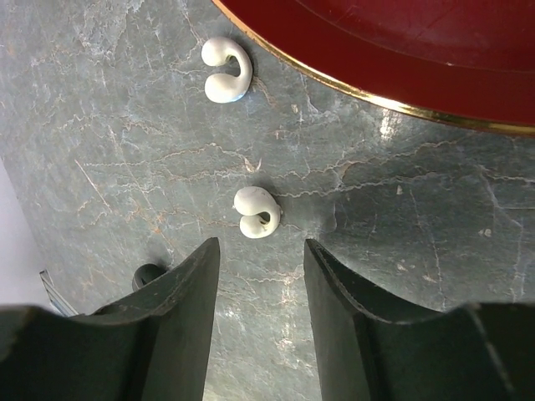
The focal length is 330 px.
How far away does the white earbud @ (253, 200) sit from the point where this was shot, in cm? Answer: It's 16 cm away.
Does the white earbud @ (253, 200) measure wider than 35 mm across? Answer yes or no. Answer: No
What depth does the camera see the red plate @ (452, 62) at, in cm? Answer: Depth: 9 cm.
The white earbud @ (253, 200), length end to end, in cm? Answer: Around 3 cm long.
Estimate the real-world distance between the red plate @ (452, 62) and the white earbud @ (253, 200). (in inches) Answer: About 4 in, straight-line.
